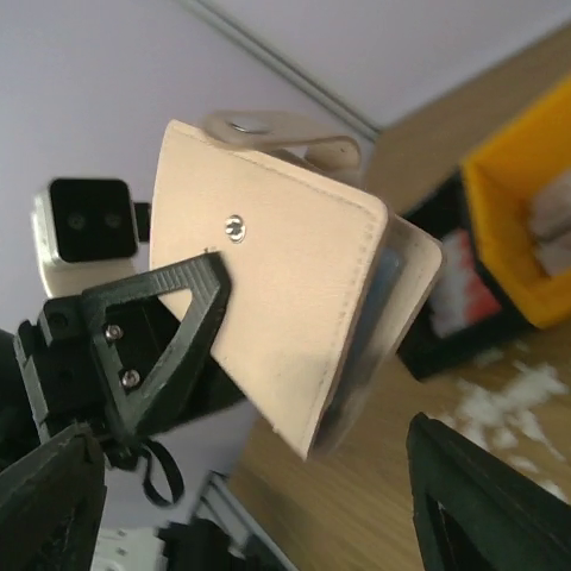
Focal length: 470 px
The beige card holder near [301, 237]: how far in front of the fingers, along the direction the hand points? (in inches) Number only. 1.7
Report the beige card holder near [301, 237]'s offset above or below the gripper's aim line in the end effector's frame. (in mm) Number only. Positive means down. -30
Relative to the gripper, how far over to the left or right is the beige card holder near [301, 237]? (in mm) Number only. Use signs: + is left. -12
